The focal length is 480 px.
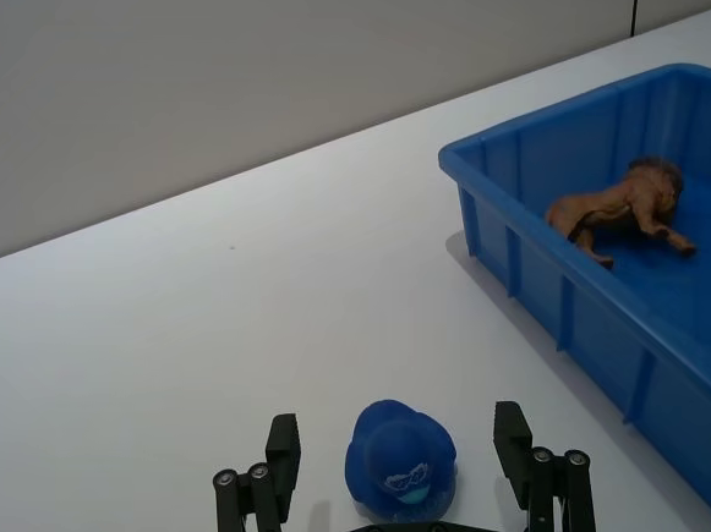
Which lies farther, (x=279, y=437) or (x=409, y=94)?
(x=409, y=94)

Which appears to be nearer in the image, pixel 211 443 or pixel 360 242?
pixel 211 443

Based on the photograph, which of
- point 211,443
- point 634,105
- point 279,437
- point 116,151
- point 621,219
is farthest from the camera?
point 116,151

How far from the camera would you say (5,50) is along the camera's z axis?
0.378 m

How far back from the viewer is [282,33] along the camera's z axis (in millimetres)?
431

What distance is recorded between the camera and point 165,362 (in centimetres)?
27.9

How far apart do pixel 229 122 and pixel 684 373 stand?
0.421 metres

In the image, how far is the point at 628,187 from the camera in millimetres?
260

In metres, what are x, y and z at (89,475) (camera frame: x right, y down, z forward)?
(-0.125, 0.098, 0.229)

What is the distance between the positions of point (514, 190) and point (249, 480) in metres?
0.220

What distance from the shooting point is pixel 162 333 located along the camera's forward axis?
30.0cm

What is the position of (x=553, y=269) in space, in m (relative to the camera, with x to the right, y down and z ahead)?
(0.087, 0.002, 0.210)

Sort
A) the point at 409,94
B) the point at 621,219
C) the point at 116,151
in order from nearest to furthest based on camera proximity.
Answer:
the point at 621,219 → the point at 116,151 → the point at 409,94

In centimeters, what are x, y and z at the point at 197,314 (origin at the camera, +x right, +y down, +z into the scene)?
(-9.9, 3.1, 30.7)

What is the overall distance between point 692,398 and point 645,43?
50.6 cm

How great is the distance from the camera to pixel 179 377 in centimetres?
26.8

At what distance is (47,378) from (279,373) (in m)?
0.146

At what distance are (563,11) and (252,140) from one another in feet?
1.166

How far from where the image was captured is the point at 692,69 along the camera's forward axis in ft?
0.917

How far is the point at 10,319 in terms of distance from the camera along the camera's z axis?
34.4cm

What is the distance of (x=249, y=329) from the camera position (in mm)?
287

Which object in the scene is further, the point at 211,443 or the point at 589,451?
the point at 211,443

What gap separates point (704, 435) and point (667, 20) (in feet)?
1.875
